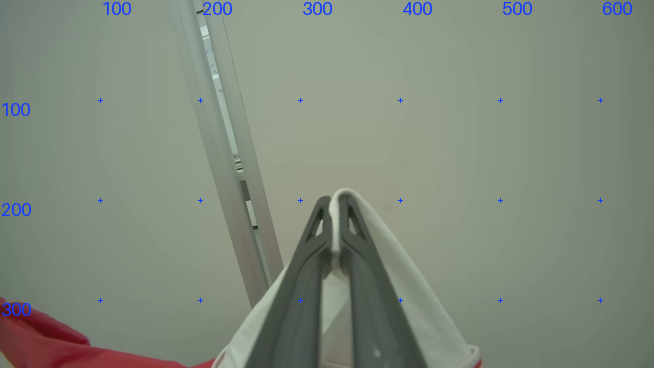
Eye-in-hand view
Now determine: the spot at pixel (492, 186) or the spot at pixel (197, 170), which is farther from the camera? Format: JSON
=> {"answer": "spot at pixel (197, 170)"}
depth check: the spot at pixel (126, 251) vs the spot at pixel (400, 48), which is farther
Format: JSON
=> {"answer": "spot at pixel (126, 251)"}
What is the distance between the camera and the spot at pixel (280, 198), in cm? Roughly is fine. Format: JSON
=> {"answer_cm": 43}
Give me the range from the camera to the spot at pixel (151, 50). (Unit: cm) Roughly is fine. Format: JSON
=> {"answer_cm": 43}
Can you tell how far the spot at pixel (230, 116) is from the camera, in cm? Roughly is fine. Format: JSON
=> {"answer_cm": 42}
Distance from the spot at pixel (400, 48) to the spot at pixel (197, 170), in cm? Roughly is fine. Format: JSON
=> {"answer_cm": 39}
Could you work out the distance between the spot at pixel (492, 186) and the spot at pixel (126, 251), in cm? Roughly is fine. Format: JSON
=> {"answer_cm": 67}
